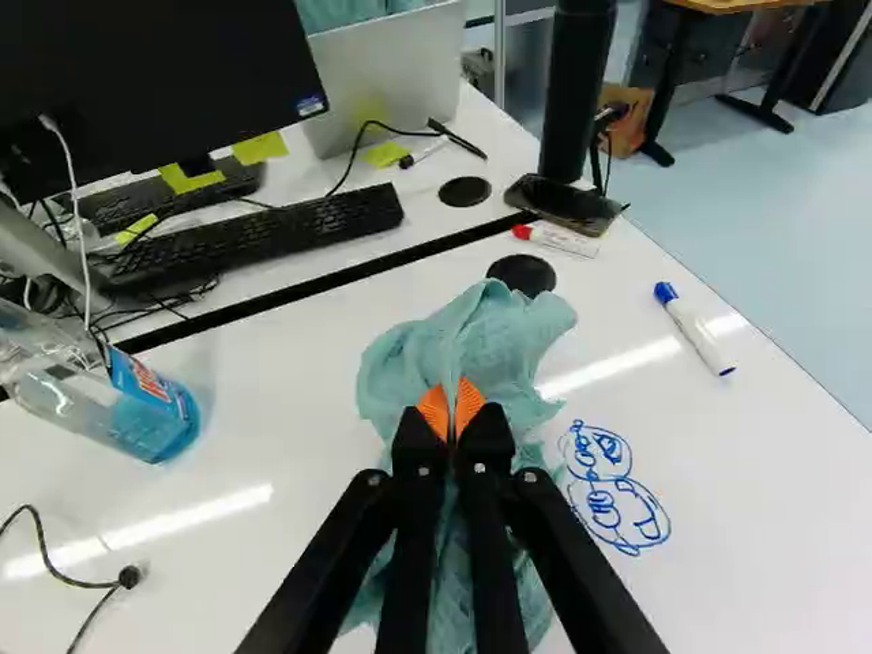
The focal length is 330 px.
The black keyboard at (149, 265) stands 37 mm high.
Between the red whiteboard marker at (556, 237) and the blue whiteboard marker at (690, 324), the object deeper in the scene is the red whiteboard marker.
